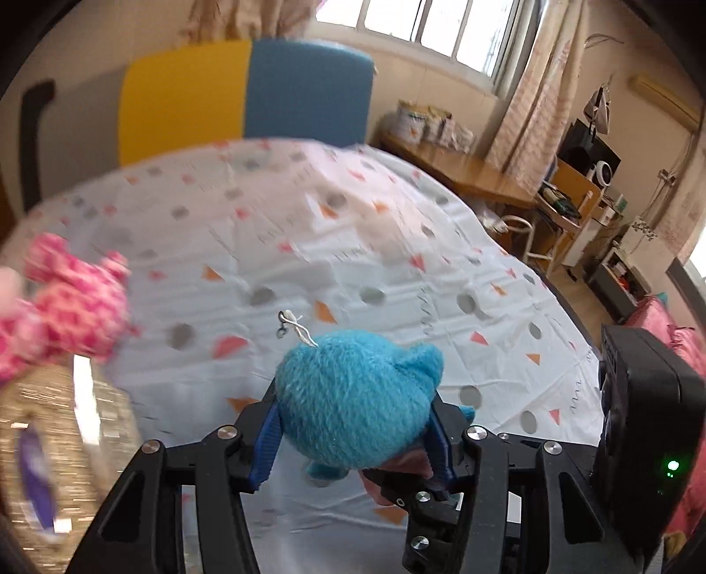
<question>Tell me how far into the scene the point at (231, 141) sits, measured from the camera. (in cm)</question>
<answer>approx. 52.4 centimeters</answer>
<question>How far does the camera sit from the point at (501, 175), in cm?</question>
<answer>approx. 101.2 centimeters</answer>
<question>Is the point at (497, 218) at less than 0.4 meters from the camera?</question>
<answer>no</answer>
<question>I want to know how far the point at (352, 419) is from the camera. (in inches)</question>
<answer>approx. 3.4 inches</answer>
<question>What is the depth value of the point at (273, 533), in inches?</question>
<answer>approx. 5.9 inches</answer>
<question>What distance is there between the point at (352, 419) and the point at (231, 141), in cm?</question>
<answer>approx. 68.8 centimeters</answer>
